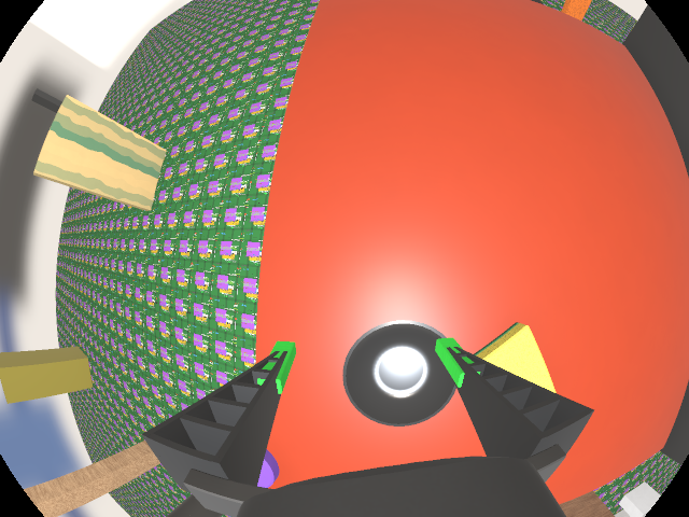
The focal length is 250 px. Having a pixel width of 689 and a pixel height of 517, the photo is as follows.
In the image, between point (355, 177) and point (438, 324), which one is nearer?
point (438, 324)

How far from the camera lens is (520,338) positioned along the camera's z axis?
17.9 centimetres

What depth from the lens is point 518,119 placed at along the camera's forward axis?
21.9 centimetres

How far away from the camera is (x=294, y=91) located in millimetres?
287

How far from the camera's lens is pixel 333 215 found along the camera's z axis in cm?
25.5

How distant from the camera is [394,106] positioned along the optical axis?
25.4 cm

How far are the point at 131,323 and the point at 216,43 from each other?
7.479 ft

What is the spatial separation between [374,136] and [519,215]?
0.601ft

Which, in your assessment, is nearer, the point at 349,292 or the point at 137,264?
the point at 349,292

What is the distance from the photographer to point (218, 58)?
1.26 meters

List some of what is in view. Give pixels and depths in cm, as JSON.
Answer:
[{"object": "bowl", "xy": [397, 374], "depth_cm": 22.1}]

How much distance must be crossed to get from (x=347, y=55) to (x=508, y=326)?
0.41 m

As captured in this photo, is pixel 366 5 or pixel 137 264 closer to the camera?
pixel 366 5

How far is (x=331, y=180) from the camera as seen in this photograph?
260mm

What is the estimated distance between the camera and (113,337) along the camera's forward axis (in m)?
1.21

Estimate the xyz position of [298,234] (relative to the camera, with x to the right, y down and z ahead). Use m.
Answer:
(-0.049, -0.026, 0.261)

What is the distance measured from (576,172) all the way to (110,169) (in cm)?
173.2

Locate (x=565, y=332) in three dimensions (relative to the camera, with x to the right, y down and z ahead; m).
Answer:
(0.246, 0.082, 0.187)
